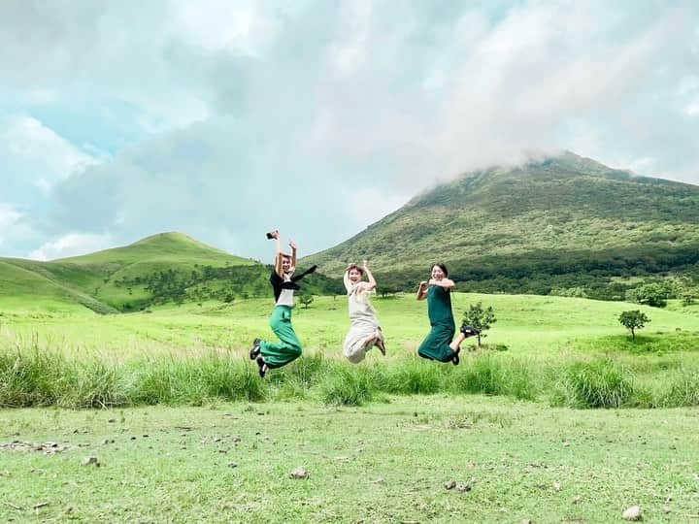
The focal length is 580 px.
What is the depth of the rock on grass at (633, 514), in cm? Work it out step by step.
Edge pixels: (622, 513), (642, 513)
Physical span ≈ 18.8 cm
Apparent span = 642 - 622 = 20 px
Depth = focal length · physical span / apparent span = 580 · 18.8 / 20 = 545.2 cm
